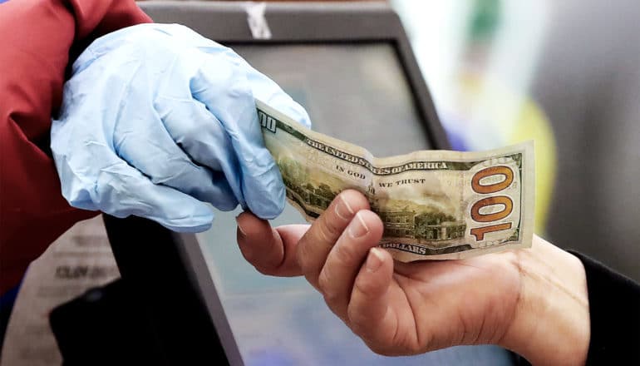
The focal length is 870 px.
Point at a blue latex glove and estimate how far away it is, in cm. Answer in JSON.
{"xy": [166, 129], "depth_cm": 44.4}
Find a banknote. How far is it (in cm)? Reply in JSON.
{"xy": [411, 190], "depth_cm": 45.8}
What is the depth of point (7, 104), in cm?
42.1
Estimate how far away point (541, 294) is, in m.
0.536
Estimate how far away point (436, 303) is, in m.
0.497
